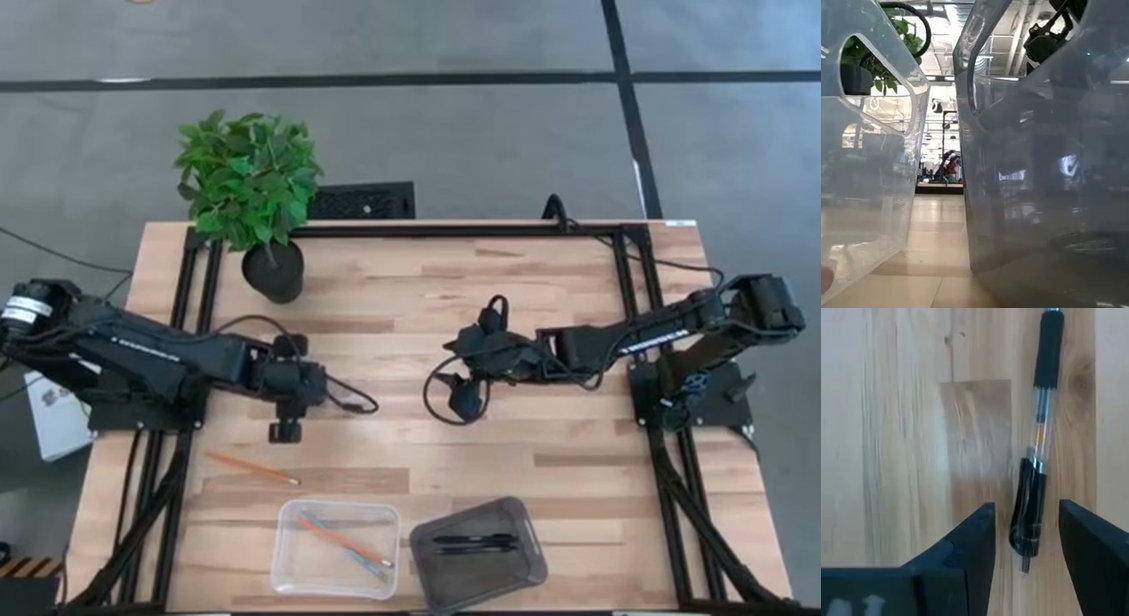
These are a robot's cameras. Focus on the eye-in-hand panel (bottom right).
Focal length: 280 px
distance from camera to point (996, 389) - 0.150 m
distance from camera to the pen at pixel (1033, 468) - 0.142 m
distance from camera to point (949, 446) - 0.155 m
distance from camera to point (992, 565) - 0.096 m
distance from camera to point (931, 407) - 0.158 m
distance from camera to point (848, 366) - 0.170 m
